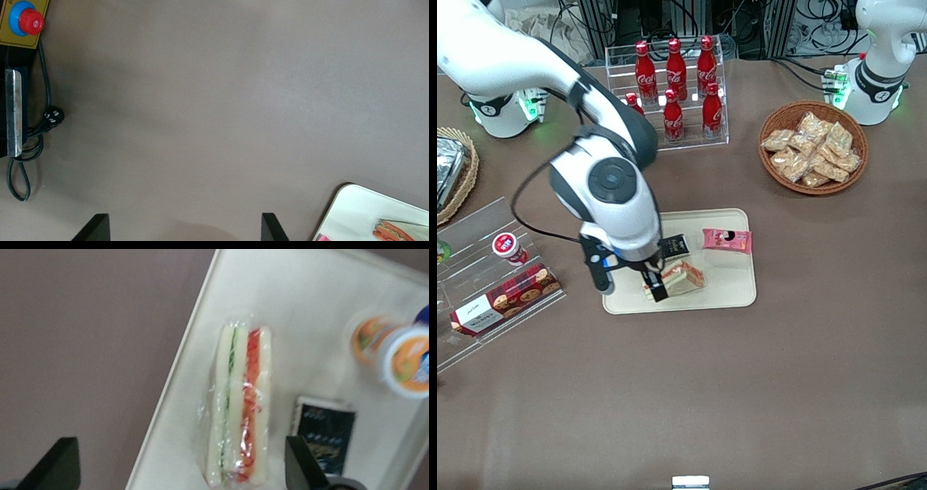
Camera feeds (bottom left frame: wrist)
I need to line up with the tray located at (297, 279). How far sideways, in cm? Best guess: 9.5 cm right.
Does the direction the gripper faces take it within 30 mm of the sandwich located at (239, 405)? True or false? False.
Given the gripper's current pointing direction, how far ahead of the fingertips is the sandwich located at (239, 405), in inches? About 6.3 in, forward only.
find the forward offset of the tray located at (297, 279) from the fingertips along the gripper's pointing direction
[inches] Around 7.9 in to go.
